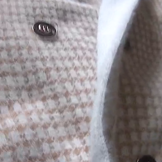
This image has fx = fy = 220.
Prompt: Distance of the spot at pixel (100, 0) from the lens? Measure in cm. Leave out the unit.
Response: 34.4

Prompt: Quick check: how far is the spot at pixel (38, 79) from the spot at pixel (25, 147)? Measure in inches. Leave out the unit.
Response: 2.7

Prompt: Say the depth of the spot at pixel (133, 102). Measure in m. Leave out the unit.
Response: 0.235

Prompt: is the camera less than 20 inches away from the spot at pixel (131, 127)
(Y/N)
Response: Y

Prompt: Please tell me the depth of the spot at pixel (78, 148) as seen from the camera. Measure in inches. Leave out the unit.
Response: 6.8

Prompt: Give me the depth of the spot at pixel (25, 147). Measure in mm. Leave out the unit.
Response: 152

